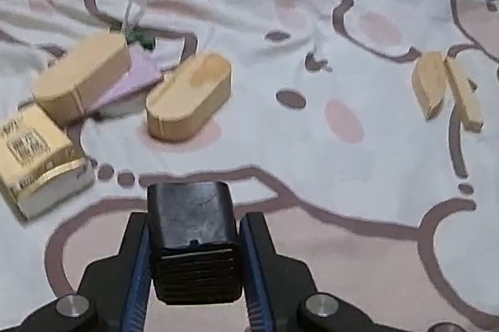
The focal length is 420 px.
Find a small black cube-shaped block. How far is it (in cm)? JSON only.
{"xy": [194, 232], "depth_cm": 10.5}
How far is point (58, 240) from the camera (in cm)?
23.7
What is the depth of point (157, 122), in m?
0.297
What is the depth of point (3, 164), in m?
0.251
